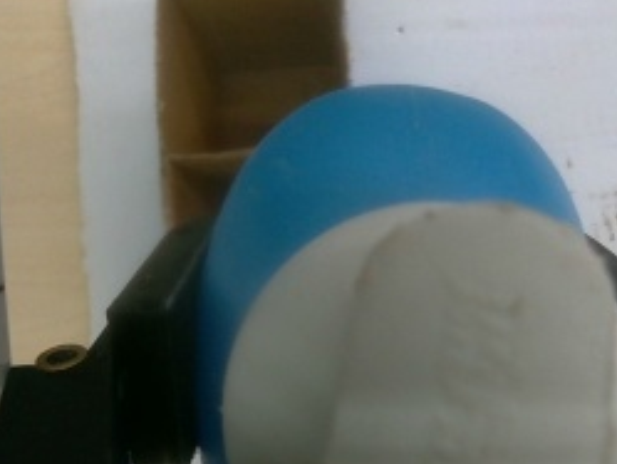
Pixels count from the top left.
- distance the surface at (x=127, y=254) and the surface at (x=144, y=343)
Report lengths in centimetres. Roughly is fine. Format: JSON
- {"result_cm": 40}
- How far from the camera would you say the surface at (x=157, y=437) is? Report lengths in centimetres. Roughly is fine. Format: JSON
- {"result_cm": 8}
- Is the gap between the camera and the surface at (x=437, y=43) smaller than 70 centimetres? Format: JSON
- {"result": true}
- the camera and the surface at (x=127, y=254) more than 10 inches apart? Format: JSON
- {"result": true}
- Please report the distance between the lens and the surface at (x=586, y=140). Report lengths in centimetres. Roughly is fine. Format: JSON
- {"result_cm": 43}
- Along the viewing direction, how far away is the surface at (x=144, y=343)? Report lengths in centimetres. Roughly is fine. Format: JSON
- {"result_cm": 8}
